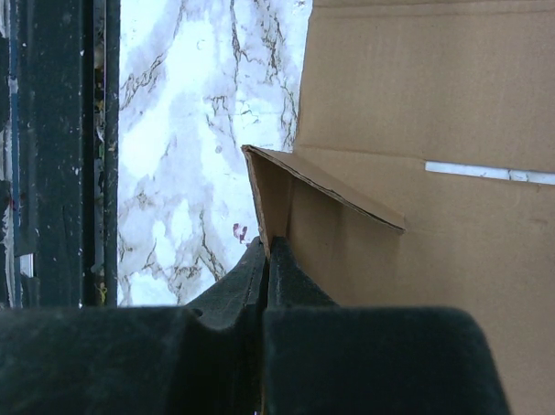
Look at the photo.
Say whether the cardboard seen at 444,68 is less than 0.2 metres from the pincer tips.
Yes.
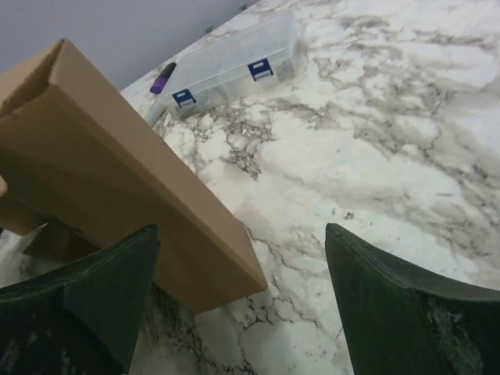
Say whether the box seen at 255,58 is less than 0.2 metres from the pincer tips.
No.
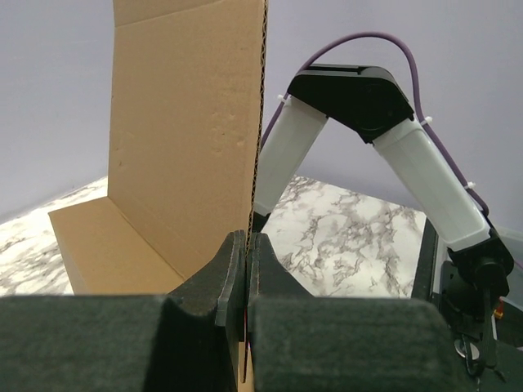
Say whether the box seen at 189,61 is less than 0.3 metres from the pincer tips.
Yes.
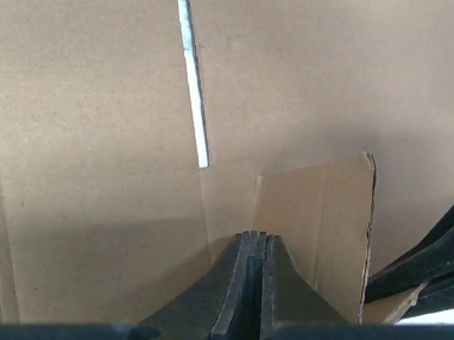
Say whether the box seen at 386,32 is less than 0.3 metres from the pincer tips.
Yes.
